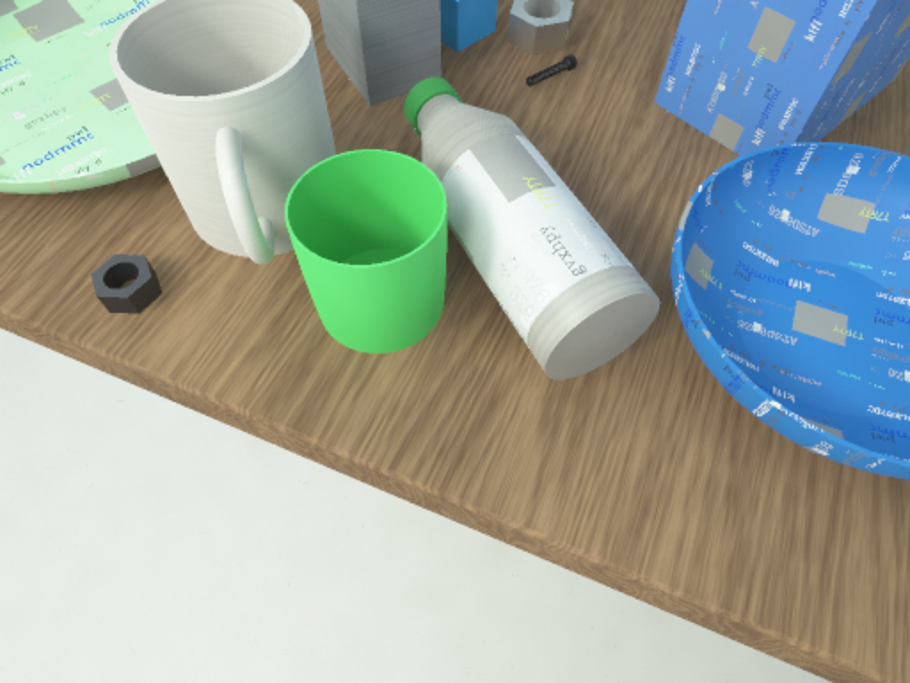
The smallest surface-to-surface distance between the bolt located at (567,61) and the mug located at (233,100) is 137 millimetres.
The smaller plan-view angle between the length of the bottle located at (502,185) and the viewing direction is 27°.
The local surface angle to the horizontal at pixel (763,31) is 90°.
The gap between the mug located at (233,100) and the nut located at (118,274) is 29 millimetres.
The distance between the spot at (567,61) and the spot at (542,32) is 25 millimetres.
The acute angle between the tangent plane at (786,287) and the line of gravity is 90°.
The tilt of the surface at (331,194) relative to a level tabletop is 89°.
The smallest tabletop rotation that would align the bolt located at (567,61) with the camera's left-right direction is 36°.
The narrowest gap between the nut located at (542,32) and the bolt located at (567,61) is 15 millimetres.
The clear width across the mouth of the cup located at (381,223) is 63 millimetres.
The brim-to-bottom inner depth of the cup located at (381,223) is 62 millimetres.
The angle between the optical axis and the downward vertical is 32°.
